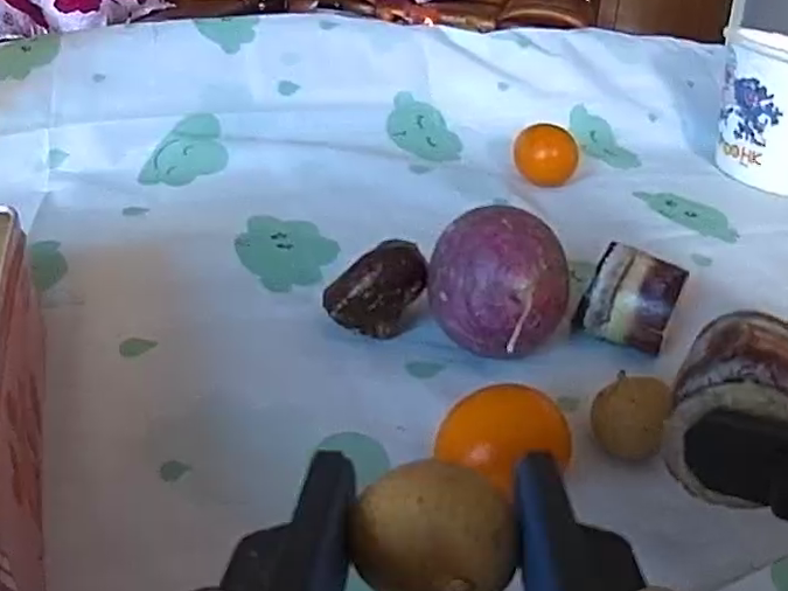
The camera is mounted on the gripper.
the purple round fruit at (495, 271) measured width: 2 inches
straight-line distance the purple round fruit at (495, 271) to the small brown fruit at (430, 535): 5 inches
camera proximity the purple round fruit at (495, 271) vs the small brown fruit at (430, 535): The small brown fruit
